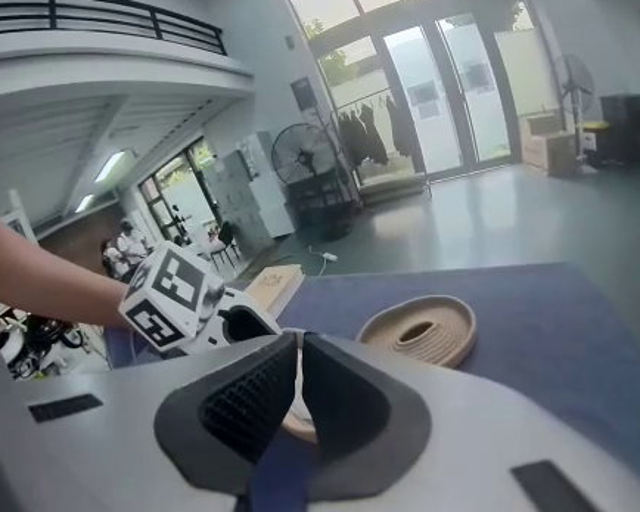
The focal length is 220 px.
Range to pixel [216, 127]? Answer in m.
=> 3.22
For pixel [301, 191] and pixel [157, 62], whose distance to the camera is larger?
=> pixel [301, 191]
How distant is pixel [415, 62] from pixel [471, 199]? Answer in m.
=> 2.07
